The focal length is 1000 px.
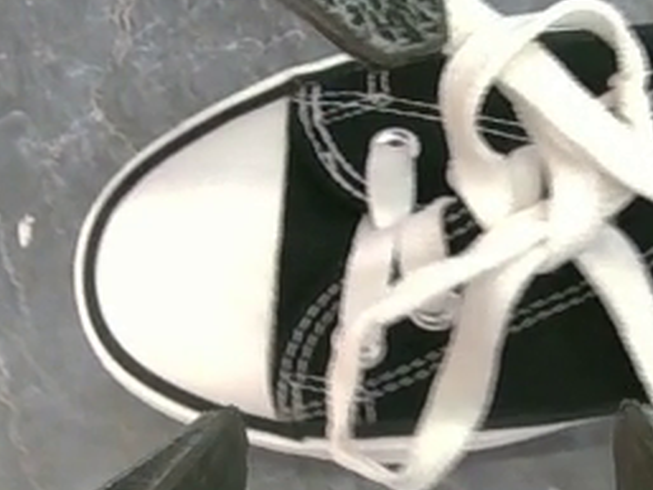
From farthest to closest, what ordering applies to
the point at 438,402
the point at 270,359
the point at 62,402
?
1. the point at 62,402
2. the point at 270,359
3. the point at 438,402

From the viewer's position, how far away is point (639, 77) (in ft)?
0.512

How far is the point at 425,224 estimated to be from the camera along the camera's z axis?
17.9 cm

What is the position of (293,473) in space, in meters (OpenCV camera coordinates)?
(-0.008, 0.055, 0.238)

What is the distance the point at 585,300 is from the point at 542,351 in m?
0.013

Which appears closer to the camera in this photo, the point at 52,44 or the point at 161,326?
the point at 161,326

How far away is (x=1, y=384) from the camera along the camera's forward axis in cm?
27.3

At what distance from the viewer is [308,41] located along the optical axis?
254mm

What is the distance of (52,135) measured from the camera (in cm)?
27.9

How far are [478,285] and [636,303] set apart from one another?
0.027m

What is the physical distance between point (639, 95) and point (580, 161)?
0.047 feet

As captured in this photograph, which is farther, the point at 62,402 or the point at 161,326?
the point at 62,402

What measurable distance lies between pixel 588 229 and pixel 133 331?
0.333 feet

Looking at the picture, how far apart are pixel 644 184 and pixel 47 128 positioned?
0.179 meters

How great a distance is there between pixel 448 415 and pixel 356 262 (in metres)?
0.035

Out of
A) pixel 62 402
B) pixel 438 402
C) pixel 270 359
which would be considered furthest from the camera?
pixel 62 402

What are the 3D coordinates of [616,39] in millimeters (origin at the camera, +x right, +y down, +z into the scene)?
(46, -33, 157)

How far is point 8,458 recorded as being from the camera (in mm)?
269

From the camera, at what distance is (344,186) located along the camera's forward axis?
20.0 centimetres

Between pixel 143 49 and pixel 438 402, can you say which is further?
pixel 143 49

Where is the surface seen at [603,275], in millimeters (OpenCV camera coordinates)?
(47, 5, 166)

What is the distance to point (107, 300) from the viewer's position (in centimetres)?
21.6

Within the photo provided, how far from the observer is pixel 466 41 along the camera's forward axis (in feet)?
0.485
